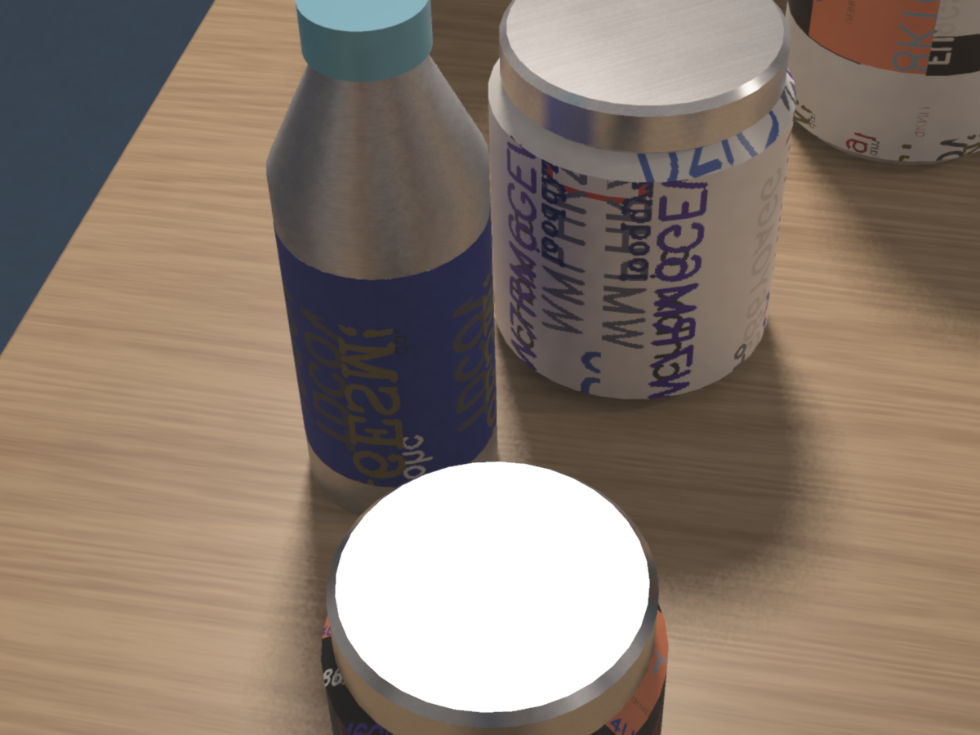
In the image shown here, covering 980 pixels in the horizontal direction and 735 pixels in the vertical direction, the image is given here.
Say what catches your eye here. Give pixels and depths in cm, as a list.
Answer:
- bottle [384,253]: 37.4 cm

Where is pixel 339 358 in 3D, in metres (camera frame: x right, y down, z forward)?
(-0.038, -0.002, 0.401)

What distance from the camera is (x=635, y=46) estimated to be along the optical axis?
1.372ft

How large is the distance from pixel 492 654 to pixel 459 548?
2.6 centimetres

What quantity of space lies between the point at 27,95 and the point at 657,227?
1.79 m

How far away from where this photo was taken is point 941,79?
20.44 inches

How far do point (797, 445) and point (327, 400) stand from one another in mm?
138

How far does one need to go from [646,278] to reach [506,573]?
5.87 inches

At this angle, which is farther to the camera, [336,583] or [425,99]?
[425,99]

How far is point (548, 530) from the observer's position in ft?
1.02

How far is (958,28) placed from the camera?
50.6 cm

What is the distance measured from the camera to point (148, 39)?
7.054 feet

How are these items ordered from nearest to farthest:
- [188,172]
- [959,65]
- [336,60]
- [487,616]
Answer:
1. [487,616]
2. [336,60]
3. [959,65]
4. [188,172]

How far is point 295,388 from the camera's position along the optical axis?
0.48m

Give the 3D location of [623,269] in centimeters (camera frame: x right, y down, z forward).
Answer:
(3.6, -2.6, 43.1)

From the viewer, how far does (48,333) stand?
0.50 metres

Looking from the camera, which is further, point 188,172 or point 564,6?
point 188,172

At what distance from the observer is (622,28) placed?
42.4 cm
